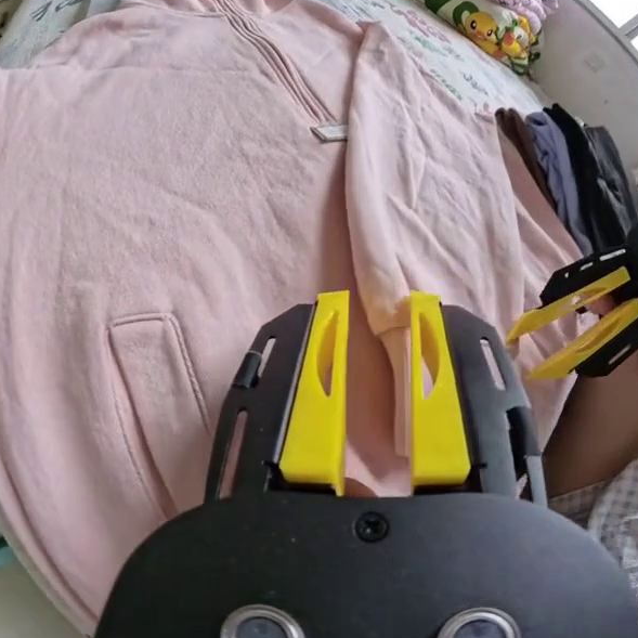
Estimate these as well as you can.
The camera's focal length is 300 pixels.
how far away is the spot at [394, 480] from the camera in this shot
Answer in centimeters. 18.3 centimeters
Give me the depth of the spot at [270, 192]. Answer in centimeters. 21.4 centimeters
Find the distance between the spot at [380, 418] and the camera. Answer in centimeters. 19.3 centimeters
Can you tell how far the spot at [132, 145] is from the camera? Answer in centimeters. 18.4 centimeters
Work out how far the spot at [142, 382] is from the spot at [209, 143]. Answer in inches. 6.9 inches
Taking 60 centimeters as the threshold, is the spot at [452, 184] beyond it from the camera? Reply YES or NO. NO
